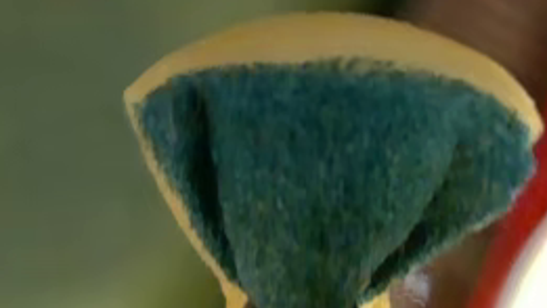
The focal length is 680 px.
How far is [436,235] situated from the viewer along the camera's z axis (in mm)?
94

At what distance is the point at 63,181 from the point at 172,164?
15.9 centimetres

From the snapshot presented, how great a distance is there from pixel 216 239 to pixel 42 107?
16.4 centimetres

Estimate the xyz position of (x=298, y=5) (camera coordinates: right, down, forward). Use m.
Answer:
(0.009, -0.053, 0.237)

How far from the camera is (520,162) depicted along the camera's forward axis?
0.095m

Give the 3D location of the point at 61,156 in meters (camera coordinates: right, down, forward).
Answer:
(-0.071, 0.000, 0.234)

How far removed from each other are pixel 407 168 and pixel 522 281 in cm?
19.2

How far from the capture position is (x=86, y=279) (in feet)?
0.779

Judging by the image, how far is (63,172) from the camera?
9.22 inches

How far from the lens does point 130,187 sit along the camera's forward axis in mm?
236

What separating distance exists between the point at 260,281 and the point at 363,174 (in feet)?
0.057

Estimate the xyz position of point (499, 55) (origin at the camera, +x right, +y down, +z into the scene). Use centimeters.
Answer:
(8.5, -3.7, 24.8)

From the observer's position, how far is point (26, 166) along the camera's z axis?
9.17 inches

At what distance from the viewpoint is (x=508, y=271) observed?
9.99 inches

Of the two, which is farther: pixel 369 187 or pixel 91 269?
pixel 91 269

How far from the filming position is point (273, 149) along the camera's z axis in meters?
0.081

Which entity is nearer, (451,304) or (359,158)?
(359,158)

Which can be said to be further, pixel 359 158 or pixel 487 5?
pixel 487 5

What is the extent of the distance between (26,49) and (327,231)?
0.180m

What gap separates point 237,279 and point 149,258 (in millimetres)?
158

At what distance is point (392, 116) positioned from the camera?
0.266 feet
